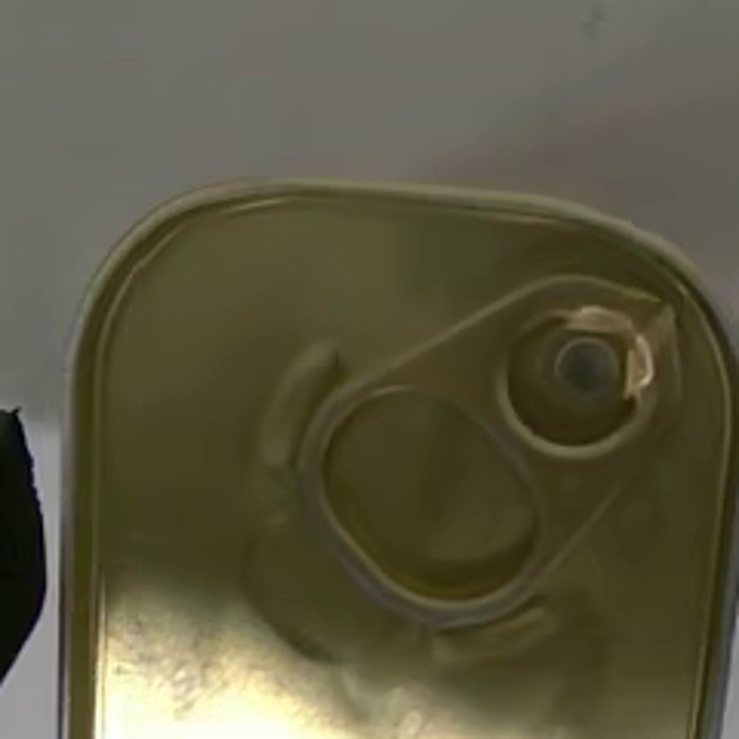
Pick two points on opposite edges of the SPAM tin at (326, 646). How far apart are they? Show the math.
Real span ≈ 5.9 cm
Opposite edges: (62, 642), (727, 653)
Span in pixels = √((727 − 62)² + (653 − 642)²) = 665 px
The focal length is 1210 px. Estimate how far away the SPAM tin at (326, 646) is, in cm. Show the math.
Distance from the camera = focal length × real span / span in pixels = 1210 × 5.9 / 665 = 10.7 cm
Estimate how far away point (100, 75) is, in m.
0.14
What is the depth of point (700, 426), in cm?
10.1
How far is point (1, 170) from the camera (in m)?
0.15
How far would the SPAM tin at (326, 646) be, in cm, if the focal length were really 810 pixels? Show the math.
Distance from the camera = focal length × real span / span in pixels = 810 × 5.9 / 665 = 7.2 cm
